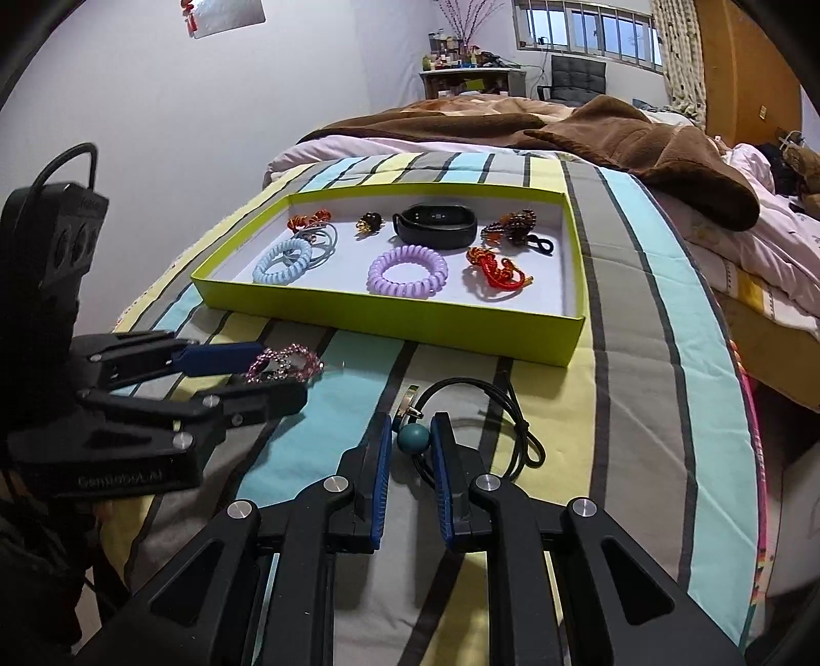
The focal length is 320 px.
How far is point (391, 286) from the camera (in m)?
0.19
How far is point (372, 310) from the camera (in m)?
0.16
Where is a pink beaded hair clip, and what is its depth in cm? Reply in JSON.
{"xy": [280, 357], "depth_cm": 16.5}
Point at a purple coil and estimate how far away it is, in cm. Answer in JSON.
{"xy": [423, 255], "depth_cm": 21.4}
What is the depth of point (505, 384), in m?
0.15
